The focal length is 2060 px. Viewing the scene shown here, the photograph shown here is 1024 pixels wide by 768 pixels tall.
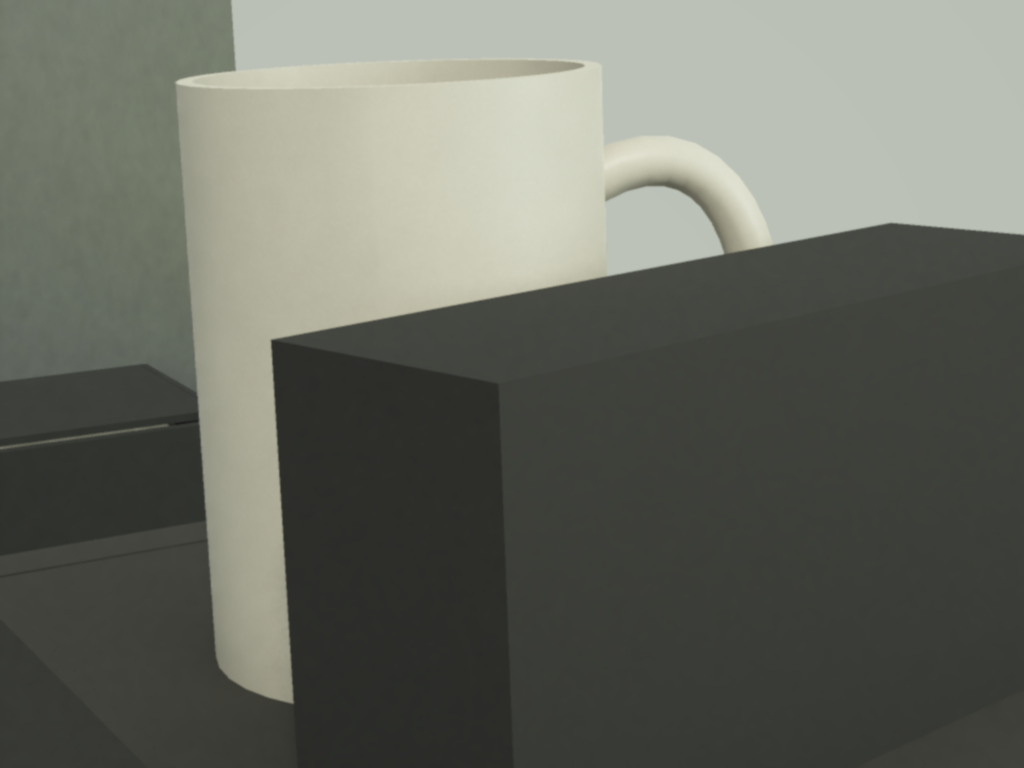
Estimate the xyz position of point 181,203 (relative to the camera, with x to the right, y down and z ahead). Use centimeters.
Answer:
(-80.3, -43.9, 500.4)

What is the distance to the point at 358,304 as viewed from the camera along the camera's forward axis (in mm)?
365

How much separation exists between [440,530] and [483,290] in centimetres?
8.2

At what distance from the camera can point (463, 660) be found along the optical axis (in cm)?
29.6

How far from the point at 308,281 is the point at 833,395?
0.097 m

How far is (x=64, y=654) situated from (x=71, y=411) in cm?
173.4

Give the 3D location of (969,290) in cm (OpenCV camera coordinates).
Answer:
(7.8, -1.6, 35.2)

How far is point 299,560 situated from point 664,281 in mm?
83

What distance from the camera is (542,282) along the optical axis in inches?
14.75

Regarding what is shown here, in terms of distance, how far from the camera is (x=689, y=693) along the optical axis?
0.316 metres

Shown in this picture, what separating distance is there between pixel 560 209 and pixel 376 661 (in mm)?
102

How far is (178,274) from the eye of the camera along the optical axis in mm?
5002

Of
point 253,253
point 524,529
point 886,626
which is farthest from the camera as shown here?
point 253,253

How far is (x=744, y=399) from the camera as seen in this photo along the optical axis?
0.315 meters

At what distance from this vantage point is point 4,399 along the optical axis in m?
2.186

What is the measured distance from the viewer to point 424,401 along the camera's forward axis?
11.53 inches

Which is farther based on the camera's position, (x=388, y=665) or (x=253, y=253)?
(x=253, y=253)

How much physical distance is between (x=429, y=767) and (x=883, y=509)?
0.090m

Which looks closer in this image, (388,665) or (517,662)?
(517,662)

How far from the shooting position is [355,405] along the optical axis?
0.305 metres

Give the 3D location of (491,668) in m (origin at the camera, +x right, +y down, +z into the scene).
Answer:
(-0.003, 0.040, 0.292)

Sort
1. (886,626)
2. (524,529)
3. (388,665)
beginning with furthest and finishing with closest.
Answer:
(886,626) → (388,665) → (524,529)
